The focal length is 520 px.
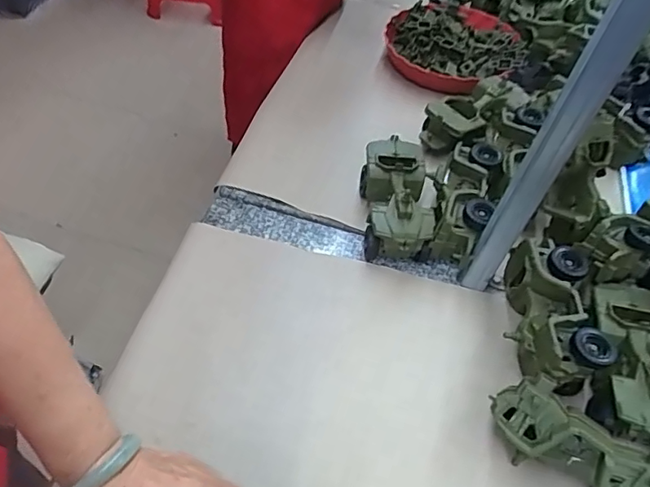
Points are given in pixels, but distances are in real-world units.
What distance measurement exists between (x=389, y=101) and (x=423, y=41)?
0.129m

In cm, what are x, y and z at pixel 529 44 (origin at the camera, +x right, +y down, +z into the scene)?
(35.7, -35.0, 98.6)

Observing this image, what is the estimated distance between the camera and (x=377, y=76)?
3.451 ft

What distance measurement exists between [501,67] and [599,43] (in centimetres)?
50.6

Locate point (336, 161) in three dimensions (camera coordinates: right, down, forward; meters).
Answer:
(0.021, -0.169, 1.108)

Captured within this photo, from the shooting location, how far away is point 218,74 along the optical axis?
244.7cm

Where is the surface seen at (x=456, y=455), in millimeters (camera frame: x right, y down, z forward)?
(136, 223, 552)

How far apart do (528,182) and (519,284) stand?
0.447 feet

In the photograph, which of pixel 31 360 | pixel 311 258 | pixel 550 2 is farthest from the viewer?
pixel 550 2

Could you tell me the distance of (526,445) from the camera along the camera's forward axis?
51.4 centimetres

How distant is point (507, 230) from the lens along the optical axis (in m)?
0.630

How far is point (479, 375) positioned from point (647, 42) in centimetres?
76.4

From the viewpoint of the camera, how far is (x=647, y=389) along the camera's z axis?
1.787 feet

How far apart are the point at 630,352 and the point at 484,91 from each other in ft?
1.490

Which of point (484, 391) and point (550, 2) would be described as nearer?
point (484, 391)

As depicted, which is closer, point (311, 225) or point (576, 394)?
point (576, 394)

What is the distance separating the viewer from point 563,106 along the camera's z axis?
52.3cm

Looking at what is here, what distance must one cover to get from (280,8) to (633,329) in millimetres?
795

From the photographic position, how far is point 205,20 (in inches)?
97.35

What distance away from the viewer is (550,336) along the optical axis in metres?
0.569

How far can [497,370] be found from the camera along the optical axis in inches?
23.62

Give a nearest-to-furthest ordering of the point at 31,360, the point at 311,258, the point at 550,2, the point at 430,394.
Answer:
the point at 31,360, the point at 430,394, the point at 311,258, the point at 550,2

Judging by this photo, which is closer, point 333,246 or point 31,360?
point 31,360
